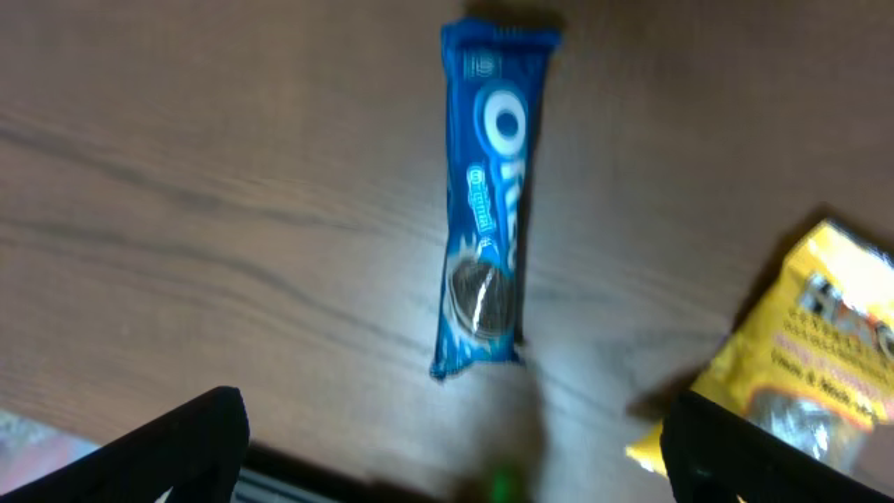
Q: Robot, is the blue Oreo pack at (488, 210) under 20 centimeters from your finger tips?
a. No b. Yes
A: b. Yes
